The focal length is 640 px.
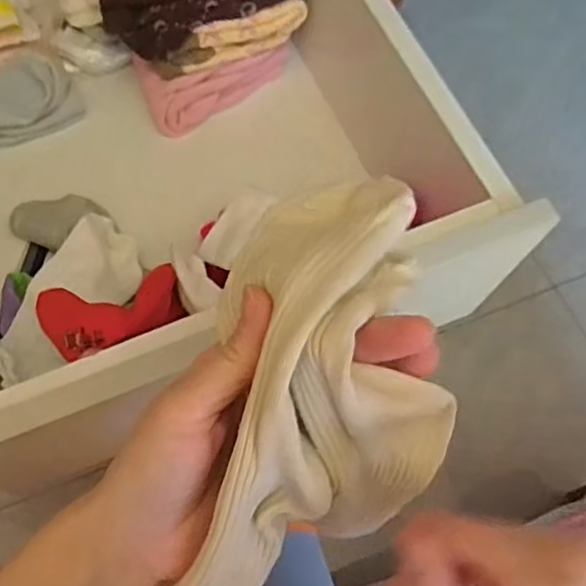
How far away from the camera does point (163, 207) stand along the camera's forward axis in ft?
1.986

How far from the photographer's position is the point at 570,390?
1261mm

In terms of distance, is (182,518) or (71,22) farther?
(71,22)

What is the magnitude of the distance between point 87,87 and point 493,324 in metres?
0.949

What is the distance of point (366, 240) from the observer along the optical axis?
0.257m

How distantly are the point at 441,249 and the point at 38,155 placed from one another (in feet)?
1.246

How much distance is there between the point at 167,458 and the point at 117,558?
2.09 inches

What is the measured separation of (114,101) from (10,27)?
111 millimetres

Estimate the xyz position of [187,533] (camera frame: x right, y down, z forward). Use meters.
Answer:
(-0.045, 0.101, 0.255)

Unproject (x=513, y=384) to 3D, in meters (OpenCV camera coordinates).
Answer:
(0.410, 0.185, 1.300)

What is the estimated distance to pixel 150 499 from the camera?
239mm

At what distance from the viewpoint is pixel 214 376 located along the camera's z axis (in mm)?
242

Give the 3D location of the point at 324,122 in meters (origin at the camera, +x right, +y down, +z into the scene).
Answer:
(0.024, -0.159, 0.651)

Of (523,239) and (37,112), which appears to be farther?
(37,112)

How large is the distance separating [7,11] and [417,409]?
0.550m

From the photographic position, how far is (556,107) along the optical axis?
1597 millimetres

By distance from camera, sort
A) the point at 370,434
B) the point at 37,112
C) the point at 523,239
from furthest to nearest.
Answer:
the point at 37,112
the point at 523,239
the point at 370,434

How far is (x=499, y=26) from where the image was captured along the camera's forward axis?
65.56 inches

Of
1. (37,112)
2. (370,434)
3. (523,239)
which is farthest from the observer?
(37,112)

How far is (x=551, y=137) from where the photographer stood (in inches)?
62.41

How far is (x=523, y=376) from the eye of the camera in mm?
1297

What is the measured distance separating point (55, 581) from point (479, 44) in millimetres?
1626
